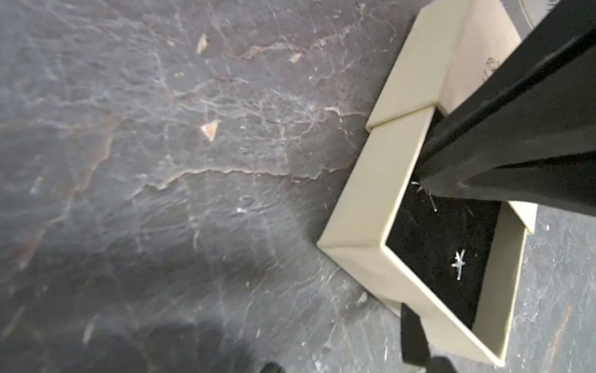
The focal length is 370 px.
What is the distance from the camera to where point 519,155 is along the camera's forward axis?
93 millimetres

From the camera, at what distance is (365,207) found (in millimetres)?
118

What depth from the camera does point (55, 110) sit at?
0.303 feet

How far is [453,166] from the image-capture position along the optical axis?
111 millimetres

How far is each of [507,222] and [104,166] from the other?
0.16 metres

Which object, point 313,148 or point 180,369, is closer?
point 180,369

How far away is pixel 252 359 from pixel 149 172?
2.19 inches

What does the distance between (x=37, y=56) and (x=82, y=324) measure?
0.186 ft

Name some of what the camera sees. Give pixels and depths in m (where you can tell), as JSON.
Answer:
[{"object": "cream cardboard jewelry box", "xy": [425, 51]}, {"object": "tiny silvery star-shaped earring", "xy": [458, 263], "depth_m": 0.144}]

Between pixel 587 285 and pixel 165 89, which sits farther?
pixel 587 285

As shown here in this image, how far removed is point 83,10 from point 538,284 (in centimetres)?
25.5

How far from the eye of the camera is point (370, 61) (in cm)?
15.6

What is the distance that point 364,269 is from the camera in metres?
0.12

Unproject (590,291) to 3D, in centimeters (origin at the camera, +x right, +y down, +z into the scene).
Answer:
(23.3, 7.9, 26.7)

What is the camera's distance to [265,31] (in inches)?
5.00

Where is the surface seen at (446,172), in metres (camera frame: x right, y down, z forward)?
(0.048, -0.004, 0.114)

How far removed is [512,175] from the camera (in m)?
0.11

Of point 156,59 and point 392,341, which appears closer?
point 156,59
